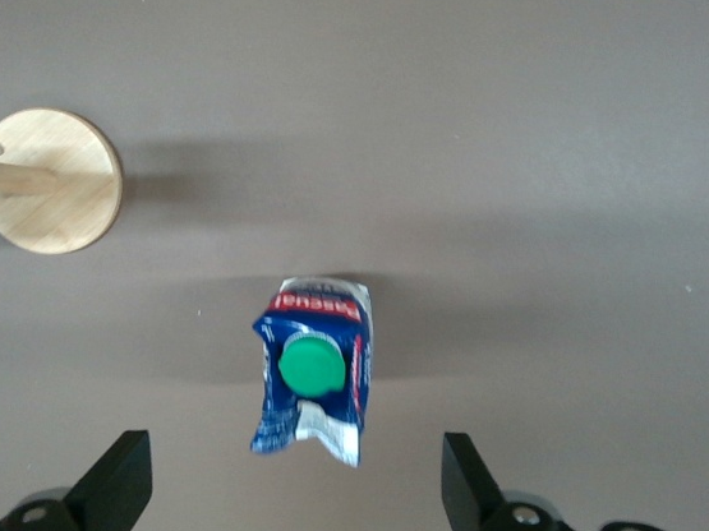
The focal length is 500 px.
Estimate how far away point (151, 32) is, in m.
0.419
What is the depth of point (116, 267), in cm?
44.8
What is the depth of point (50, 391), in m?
0.465
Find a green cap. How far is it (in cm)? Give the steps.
Location: (313, 365)
Edges: (282, 375), (341, 357)
Apparent size = √((341 - 282)² + (375 - 357)²) = 62 px
Real size ≈ 3.3 cm
Depth = focal length × real size / apparent size = 500 × 3.3 / 62 = 26.6 cm
